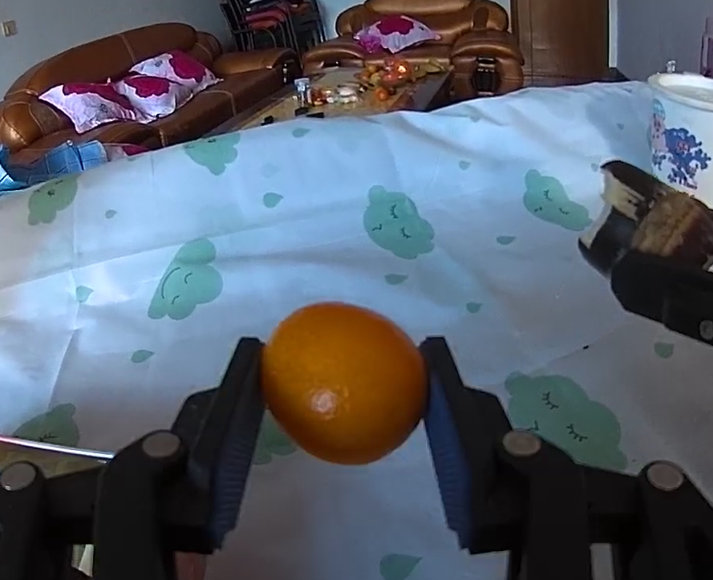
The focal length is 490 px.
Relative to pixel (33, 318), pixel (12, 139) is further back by 1550mm.
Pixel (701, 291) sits 101mm from the camera.
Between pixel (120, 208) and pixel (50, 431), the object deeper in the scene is pixel (120, 208).
